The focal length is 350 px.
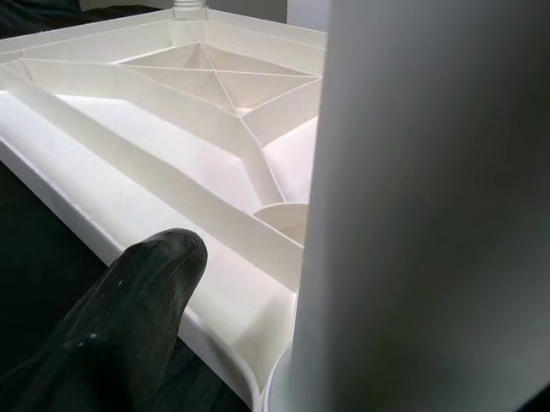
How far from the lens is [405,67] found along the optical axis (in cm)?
6.1

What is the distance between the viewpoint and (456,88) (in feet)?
0.177

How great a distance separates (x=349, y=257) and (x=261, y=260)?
0.080 m

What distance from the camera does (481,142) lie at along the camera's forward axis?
0.137 feet

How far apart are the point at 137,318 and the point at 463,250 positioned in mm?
55

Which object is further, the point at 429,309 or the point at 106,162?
the point at 106,162

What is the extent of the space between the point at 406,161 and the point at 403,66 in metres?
0.017

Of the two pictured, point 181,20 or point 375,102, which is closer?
point 375,102

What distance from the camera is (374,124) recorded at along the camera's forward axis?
68mm

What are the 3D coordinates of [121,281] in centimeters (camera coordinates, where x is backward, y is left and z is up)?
(-6.5, 2.9, -1.5)

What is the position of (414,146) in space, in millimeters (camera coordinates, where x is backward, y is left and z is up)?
(-61, -25, 10)

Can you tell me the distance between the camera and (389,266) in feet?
0.191

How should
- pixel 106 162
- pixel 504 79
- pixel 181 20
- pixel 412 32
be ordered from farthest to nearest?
pixel 181 20 > pixel 106 162 > pixel 412 32 > pixel 504 79

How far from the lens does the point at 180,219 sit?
16.1cm

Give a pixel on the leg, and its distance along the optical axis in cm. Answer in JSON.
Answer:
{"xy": [429, 206], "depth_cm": 6.4}

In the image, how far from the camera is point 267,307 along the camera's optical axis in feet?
0.421

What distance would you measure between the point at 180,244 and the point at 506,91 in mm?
72

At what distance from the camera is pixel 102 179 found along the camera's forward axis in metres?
0.201
